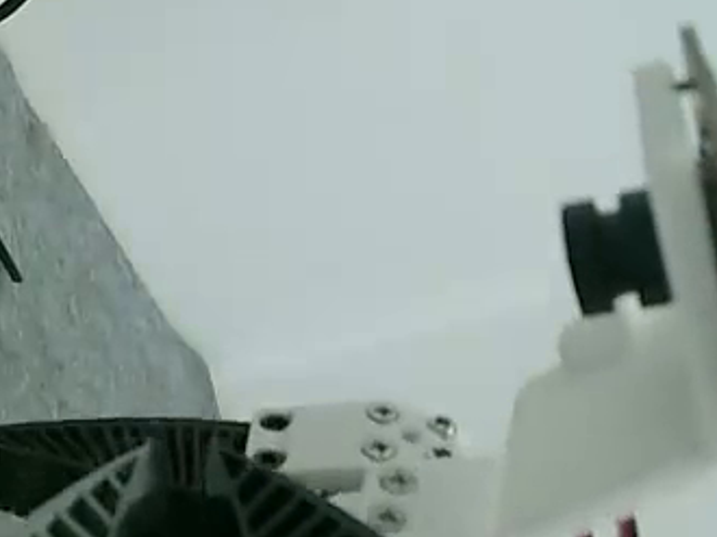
Guess how far pixel (22,366) is from the lens. (in centimetres)
Maybe 46.0 centimetres.
Could you estimate how far pixel (529,133) is from the camera, in centimetres?
Estimated at 62.5 centimetres.
How far is pixel (279,305) from me, looking through this camera, in centimetres?
Approximately 71.9 centimetres.
